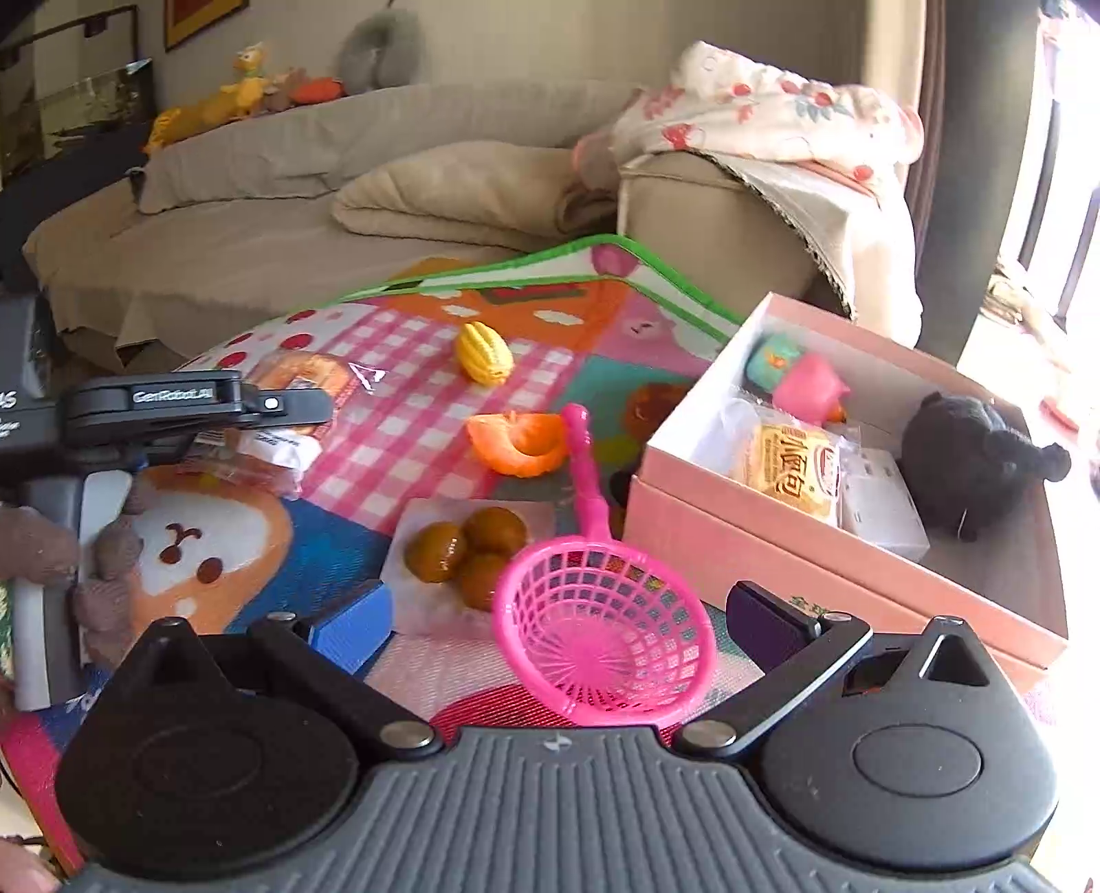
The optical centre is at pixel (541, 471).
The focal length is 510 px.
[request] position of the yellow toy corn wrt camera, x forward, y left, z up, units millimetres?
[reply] 320, 46, 71
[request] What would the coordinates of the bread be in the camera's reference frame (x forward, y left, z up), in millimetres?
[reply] 265, 146, 52
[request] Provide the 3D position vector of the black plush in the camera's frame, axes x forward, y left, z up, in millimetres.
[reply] 201, -218, 1
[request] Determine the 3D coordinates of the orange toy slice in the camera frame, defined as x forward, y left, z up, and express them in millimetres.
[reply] 265, 19, 10
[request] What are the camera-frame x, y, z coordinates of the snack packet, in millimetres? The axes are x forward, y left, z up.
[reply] 215, -105, -3
